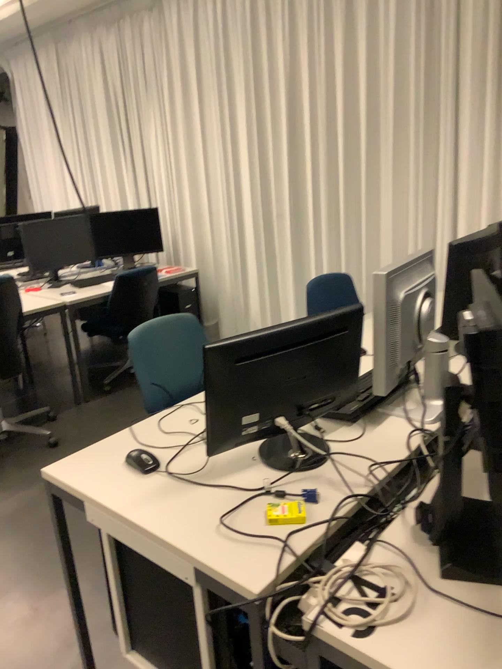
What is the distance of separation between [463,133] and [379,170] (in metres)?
0.55

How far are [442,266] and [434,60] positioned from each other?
1.74 m

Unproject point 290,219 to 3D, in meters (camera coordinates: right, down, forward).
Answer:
(0.29, -0.78, 4.01)

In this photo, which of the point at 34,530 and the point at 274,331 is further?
the point at 34,530

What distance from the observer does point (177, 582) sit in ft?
4.39

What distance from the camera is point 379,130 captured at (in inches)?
133

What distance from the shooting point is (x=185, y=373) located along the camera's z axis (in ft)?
7.48

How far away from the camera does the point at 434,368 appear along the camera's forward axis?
173cm

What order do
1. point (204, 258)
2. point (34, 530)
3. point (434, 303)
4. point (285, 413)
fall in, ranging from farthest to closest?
point (204, 258)
point (34, 530)
point (434, 303)
point (285, 413)

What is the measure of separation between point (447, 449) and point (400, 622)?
35 centimetres

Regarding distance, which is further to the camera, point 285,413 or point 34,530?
point 34,530

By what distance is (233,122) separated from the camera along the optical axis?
4.15 metres

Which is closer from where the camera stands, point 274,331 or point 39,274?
point 274,331

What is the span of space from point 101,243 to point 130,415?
1.61 meters

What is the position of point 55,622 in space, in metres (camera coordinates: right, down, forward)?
(-0.68, 1.03, 1.94)

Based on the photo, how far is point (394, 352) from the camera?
5.41 feet

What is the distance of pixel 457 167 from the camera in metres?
3.11

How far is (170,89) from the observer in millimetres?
4520

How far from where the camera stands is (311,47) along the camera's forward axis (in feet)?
11.7

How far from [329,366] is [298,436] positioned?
22 centimetres

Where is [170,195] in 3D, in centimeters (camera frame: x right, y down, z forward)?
(-69, -113, 479)

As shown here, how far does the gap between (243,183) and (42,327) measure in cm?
182

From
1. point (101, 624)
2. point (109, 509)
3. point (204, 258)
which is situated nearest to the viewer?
point (109, 509)
